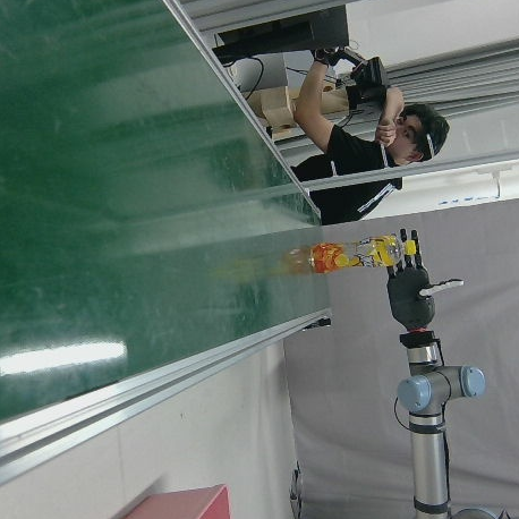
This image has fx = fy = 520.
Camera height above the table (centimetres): 11.5
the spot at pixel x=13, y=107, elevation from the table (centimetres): 0.0
